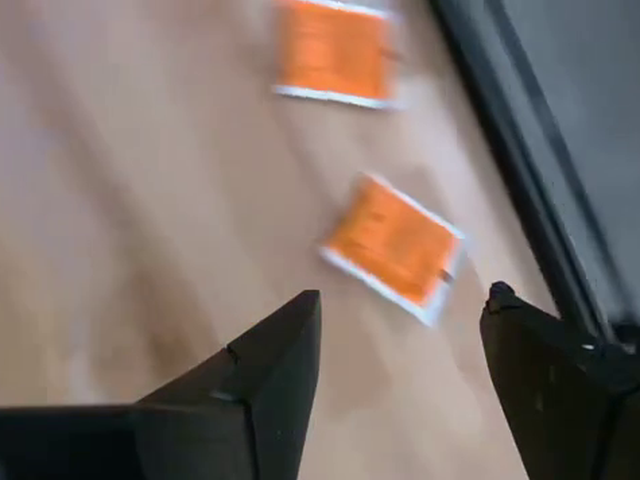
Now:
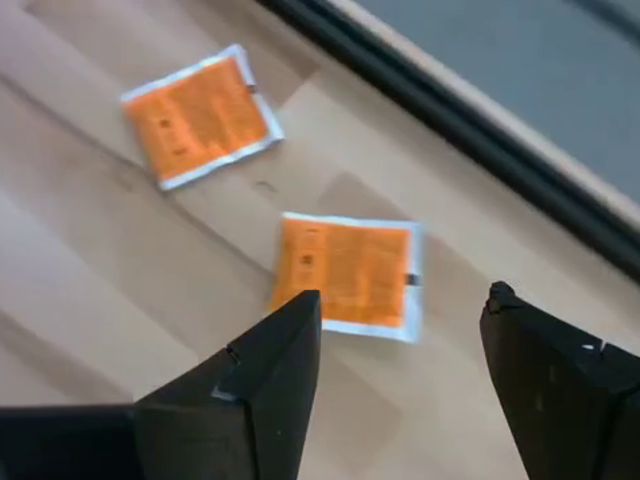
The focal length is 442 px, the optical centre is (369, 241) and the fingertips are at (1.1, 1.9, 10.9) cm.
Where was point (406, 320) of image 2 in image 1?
[430, 305]
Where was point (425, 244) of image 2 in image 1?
[459, 255]
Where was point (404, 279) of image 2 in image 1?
[440, 273]
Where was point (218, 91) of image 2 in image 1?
[360, 38]
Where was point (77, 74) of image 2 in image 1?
out of view
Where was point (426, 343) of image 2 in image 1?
[437, 331]
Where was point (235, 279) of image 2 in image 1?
[308, 201]
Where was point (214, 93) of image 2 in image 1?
[356, 38]
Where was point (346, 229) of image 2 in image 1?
[414, 211]
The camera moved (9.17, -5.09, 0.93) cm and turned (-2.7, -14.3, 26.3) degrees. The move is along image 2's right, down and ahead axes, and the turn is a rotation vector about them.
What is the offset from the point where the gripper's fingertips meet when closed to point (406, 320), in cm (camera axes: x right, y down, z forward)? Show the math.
Same point in image 1: (430, 305)
Lens distortion: small
With the camera's turn undone = (430, 305) rotated by (2.7, 14.3, -26.3) degrees = (564, 226)
Disparity in x = 564 - 406 = 158 px
Pixels from centre = 564 - 369 = 195 px
Depth = (focal length * move right - pixels from centre * move ahead) / disparity = (442 * 9.17 - 195 * 0.93) / 158 = (4053.14 - 181.35) / 158 = 3871.79 / 158 = 24.5 cm
Right of the camera = (x - centre x) * depth / focal length = (406 - 369) * 24.5 / 442 = 2.1 cm
Down from the camera = (y - centre y) * depth / focal length = (320 - 241) * 24.5 / 442 = 4.4 cm
From the fingertips = (right, down, depth) - fingertips = (2.1, 4.4, 24.5) - (1.1, 1.9, 10.9) = (1.0, 2.5, 13.6) cm
Is that point where the fingertips would close? no
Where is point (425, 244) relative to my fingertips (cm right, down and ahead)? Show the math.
Same point in image 1: (459, 255)
Lens distortion: small
With the camera's turn undone = (459, 255) rotated by (2.7, 14.3, -26.3) degrees = (570, 164)
Disparity in x = 570 - 425 = 145 px
Pixels from centre = 570 - 369 = 201 px
Depth = (focal length * move right - pixels from centre * move ahead) / disparity = (442 * 9.17 - 201 * 0.93) / 145 = (4053.14 - 186.93) / 145 = 3866.21 / 145 = 26.7 cm
Right of the camera = (x - centre x) * depth / focal length = (425 - 369) * 26.7 / 442 = 3.4 cm
Down from the camera = (y - centre y) * depth / focal length = (244 - 241) * 26.7 / 442 = 0.2 cm
From the fingertips = (right, down, depth) - fingertips = (3.4, 0.2, 26.7) - (1.1, 1.9, 10.9) = (2.3, -1.7, 15.8) cm
Is that point where the fingertips would close? no
